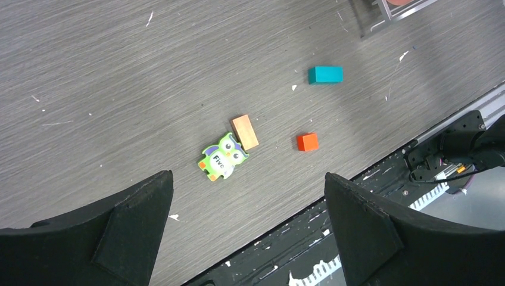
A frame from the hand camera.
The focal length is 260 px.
**To avoid a collision with the teal block at x=326, y=74, should the gripper sidestep left or right?**
left

**To line up with the red block at x=307, y=142, should the gripper head left or head right?**
right

**To place the teal block at x=326, y=74 at the wooden block at x=244, y=131, which direction across the image would it travel, left or right?**
left

**Moving 20in along the pointing direction, do the gripper's fingertips undershoot the red block at x=307, y=142?**
nope

**Relative to the wooden block at x=244, y=131, is the teal block at x=326, y=74 up or down in the image?**
up

**fingertips past the wooden block at x=244, y=131 after moving the gripper 3in forward?**
nope

**The red block at x=307, y=142 doesn't move. Which direction in the frame, up or down, does the teal block at x=326, y=74 have to travel to reach it?**
down

**Would advancing the gripper 20in along its pointing direction carry the fingertips beyond the point level with the teal block at x=326, y=74?**
yep

